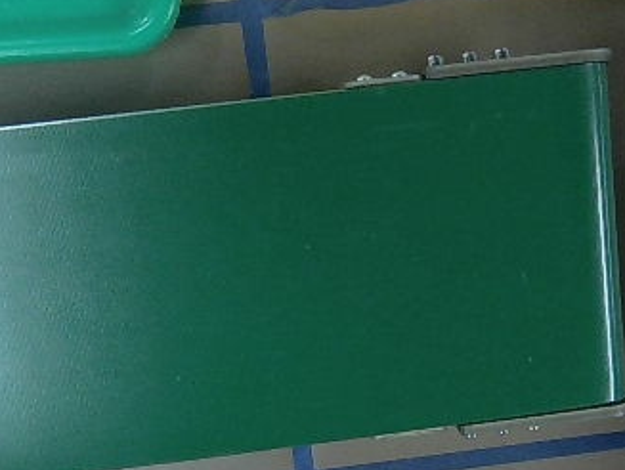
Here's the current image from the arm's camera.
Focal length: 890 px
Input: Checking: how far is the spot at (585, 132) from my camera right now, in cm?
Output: 38 cm
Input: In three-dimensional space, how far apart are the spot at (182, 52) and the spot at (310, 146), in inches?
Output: 4 in
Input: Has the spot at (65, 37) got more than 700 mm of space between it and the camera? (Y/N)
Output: N
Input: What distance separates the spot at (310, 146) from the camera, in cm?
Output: 38 cm
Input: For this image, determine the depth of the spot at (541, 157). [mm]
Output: 379 mm
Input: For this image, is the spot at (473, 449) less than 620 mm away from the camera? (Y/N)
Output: Y
